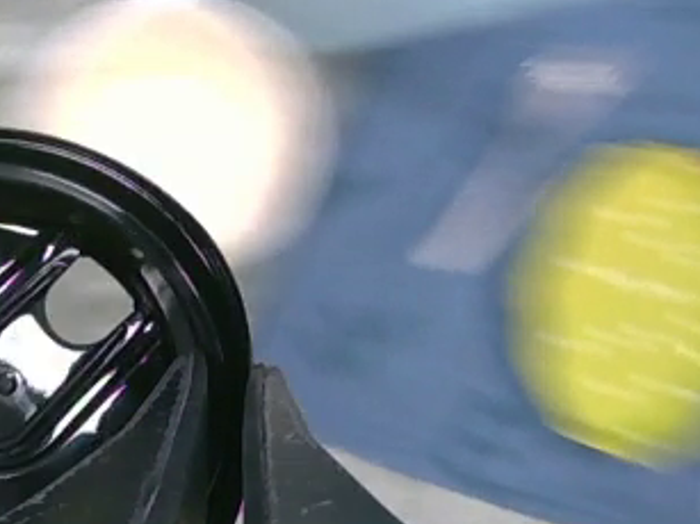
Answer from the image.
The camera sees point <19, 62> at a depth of 38 cm.
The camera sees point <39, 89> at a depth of 38 cm.
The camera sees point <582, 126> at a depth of 53 cm.
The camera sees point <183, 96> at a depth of 42 cm.
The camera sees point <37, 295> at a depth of 15 cm.
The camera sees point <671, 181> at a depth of 56 cm.
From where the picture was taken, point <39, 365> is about 15 cm away.
